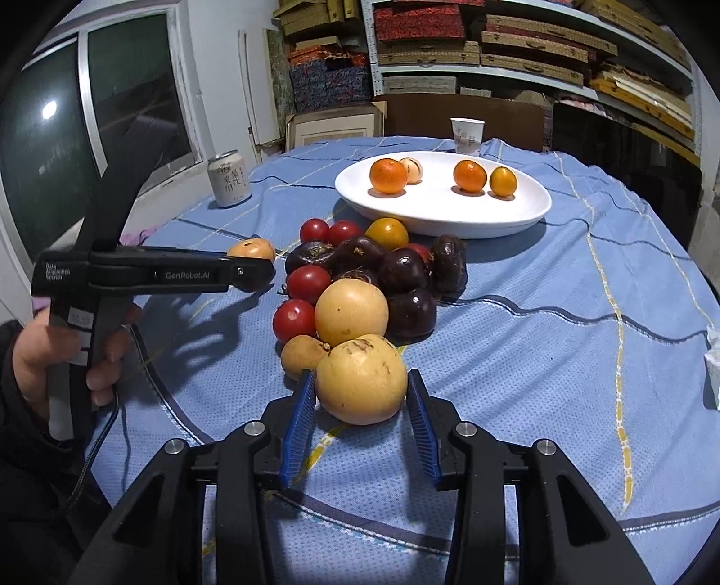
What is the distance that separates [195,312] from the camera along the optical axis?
20.8 cm

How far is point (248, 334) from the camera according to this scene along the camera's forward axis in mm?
185

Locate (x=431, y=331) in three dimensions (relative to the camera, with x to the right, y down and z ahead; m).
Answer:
(0.043, 0.015, 0.168)

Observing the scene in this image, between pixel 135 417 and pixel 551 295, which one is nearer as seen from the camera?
pixel 135 417

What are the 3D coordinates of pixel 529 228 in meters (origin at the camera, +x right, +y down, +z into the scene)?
(0.181, -0.084, 0.251)

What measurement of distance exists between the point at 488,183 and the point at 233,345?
1.223 feet

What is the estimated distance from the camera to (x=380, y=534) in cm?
8.5

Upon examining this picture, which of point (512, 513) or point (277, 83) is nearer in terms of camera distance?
point (512, 513)

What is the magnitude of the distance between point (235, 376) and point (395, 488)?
11.5cm

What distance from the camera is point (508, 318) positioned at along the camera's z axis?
0.167 m

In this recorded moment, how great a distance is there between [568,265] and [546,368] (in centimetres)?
13.0

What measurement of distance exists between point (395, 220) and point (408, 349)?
0.368ft

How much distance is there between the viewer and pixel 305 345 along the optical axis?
14.2 centimetres

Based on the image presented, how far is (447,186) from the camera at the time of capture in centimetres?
33.8

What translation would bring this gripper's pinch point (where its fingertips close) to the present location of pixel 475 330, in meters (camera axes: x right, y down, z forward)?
(0.070, -0.021, 0.035)

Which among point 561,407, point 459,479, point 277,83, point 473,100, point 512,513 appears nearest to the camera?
point 459,479

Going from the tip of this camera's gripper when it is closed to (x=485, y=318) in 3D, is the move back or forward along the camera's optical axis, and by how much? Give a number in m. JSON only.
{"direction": "forward", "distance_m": 0.040}

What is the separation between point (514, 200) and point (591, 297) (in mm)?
177

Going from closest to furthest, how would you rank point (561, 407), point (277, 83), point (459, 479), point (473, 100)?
point (459, 479) < point (561, 407) < point (473, 100) < point (277, 83)

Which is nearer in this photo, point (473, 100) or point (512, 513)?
point (512, 513)

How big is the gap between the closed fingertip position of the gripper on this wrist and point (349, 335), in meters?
0.026

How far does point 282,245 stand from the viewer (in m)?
0.276

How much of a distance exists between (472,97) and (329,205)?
1.256m

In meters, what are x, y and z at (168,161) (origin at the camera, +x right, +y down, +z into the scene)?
(-1.010, -0.760, 1.034)

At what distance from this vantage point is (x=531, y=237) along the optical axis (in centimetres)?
23.9

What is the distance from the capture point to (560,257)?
21.1 cm

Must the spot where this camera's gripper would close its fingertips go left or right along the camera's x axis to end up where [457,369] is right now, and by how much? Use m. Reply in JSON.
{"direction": "right", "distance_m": 0.052}
